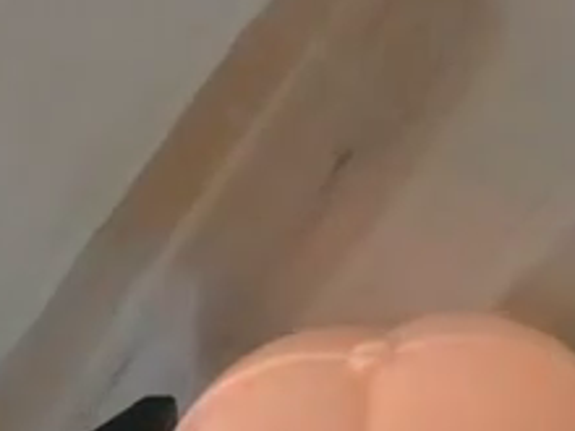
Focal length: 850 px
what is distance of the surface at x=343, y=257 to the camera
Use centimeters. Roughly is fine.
It's 11 centimeters away.

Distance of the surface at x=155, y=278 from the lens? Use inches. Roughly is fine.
5 inches or so.

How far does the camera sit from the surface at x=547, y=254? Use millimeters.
Looks like 109 millimeters.

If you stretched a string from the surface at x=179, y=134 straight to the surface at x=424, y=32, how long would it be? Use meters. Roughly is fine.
That's roughly 0.03 meters.

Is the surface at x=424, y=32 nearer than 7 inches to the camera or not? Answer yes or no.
Yes

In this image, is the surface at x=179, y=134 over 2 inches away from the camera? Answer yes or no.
Yes

